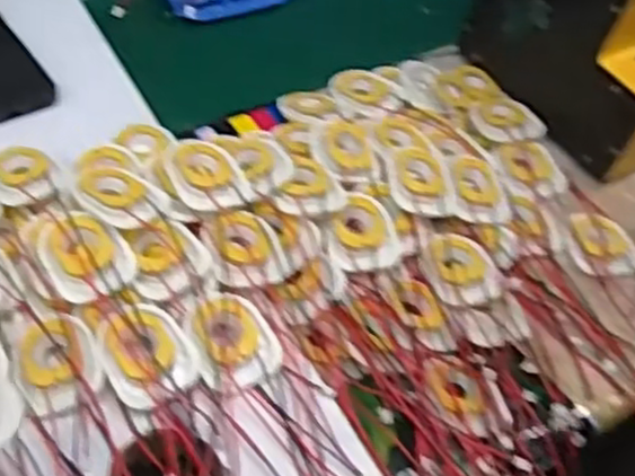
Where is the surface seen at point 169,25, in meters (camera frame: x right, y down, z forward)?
(-0.130, -0.183, 0.720)

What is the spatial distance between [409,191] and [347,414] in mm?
179

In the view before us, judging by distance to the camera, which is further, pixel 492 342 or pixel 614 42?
pixel 614 42

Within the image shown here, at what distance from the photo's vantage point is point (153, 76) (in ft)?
2.144

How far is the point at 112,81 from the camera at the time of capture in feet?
1.998

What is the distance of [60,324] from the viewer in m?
0.440

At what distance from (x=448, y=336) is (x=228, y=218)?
0.518ft

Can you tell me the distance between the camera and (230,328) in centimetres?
47.4

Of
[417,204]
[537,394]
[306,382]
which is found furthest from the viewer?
[417,204]

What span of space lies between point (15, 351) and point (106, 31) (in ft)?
1.067

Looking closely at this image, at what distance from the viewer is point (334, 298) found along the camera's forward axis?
517mm

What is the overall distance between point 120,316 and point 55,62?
0.827ft

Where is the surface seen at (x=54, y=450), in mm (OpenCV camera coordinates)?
(-137, 111, 405)

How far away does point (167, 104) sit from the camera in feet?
2.069

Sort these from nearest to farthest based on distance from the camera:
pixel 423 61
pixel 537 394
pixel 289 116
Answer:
1. pixel 537 394
2. pixel 289 116
3. pixel 423 61

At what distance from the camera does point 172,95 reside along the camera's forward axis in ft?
2.108

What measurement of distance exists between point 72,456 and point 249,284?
14.8 centimetres

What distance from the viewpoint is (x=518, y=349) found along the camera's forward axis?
54.2 centimetres

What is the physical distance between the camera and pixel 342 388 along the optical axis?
1.576 feet

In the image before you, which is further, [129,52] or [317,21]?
[317,21]

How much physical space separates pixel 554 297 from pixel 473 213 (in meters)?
0.079

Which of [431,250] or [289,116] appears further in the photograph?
[289,116]

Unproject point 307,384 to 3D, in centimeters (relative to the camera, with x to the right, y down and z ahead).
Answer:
(-0.6, 8.3, 46.1)
